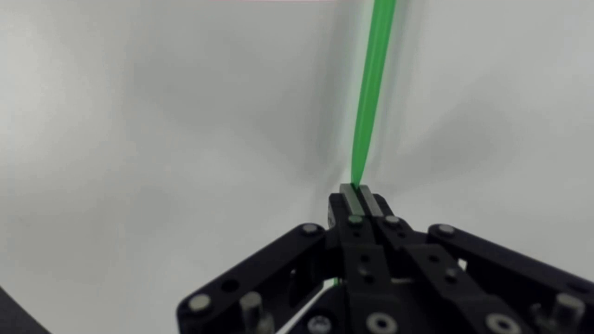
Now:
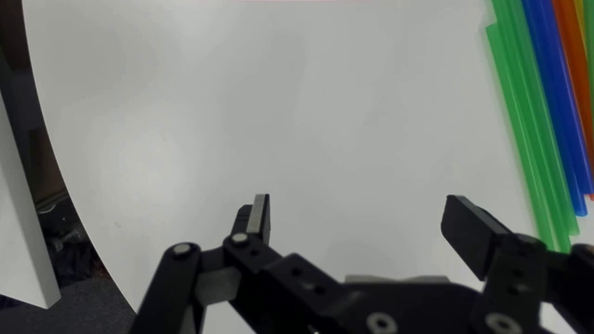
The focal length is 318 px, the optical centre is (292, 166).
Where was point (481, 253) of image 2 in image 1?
on the gripper
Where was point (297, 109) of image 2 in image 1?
[488, 101]
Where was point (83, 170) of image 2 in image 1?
out of view
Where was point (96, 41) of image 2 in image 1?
out of view
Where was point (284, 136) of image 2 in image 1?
[435, 141]
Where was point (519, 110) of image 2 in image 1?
out of view
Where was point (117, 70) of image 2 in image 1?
out of view
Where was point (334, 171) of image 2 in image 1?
[487, 208]
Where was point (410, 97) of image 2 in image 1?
out of view
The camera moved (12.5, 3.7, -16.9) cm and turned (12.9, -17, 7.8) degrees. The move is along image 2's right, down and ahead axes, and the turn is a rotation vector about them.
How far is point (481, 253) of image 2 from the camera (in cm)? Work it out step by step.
Same point in image 1: it moves with the camera, so can't triangulate
Depth by eye ≈ 12.5 cm
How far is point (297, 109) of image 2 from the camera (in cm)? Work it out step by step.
Same point in image 1: (488, 101)
Lens distortion: small
With the camera's turn undone = (488, 101) rotated by (-12.9, 17, -7.8) degrees = (632, 127)
Shift in x = 632 - 297 = 335 px
Pixels from centre = 632 - 292 = 340 px
Depth = (focal length * move right - pixels from centre * move ahead) / shift = (318 * 12.5 - 340 * (-16.9)) / 335 = (3975 - (-5746)) / 335 = 9721 / 335 = 29.0 cm
